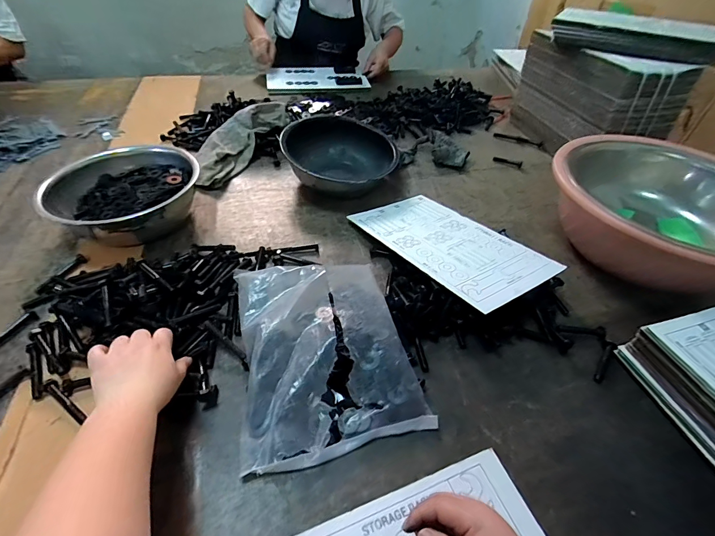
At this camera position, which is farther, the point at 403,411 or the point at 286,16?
the point at 286,16

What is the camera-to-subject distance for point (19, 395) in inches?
17.01

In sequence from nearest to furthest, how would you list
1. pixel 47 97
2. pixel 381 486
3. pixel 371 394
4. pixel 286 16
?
pixel 381 486, pixel 371 394, pixel 47 97, pixel 286 16

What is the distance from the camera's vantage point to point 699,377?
410mm

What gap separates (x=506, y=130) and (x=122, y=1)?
6.608 feet

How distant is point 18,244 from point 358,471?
67.8 centimetres

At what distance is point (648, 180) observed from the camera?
73.5cm

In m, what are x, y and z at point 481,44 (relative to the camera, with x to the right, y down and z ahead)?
(0.621, -1.122, 1.824)

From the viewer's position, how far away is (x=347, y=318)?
1.520 ft

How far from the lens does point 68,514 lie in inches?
8.82

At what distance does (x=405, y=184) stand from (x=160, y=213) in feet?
1.645

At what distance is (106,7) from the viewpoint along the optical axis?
182.6 cm

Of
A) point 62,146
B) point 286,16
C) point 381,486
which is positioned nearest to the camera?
point 381,486

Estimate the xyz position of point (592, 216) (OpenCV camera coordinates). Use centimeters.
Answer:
(35.6, -7.8, 54.9)

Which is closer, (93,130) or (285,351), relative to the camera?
(285,351)

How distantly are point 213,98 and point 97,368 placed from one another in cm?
99.7

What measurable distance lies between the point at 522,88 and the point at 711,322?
78.8 cm

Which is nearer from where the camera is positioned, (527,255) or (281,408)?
(281,408)

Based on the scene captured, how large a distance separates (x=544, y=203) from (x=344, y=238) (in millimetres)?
468

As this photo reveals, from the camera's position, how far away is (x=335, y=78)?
4.130 feet

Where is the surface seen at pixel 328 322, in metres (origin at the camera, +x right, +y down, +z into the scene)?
(-0.037, 0.069, 0.461)

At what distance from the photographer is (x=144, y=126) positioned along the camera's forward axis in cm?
95.8

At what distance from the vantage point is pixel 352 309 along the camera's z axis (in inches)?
18.71
